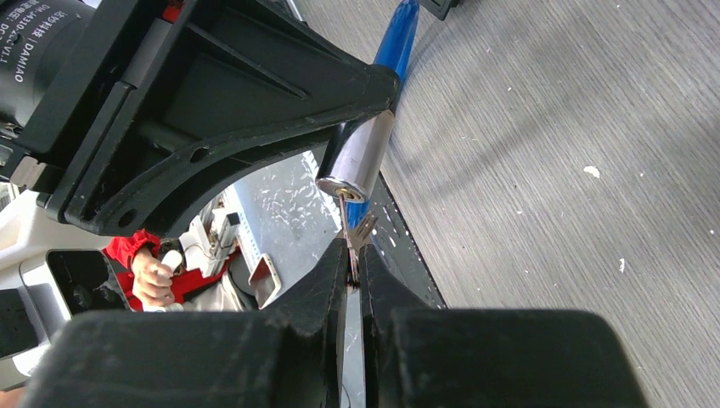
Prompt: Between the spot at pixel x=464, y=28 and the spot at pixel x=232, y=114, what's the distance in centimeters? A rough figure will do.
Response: around 23 centimetres

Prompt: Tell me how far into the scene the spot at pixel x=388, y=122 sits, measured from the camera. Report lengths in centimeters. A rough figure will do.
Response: around 16 centimetres

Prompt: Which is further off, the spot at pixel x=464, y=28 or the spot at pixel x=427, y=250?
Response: the spot at pixel x=427, y=250

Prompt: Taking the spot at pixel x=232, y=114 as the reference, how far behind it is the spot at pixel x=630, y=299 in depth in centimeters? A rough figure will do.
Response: around 11 centimetres

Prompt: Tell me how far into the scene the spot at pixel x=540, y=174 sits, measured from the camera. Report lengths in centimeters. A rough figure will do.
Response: around 27 centimetres

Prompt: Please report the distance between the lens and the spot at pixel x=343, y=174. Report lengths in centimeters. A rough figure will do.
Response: around 15 centimetres

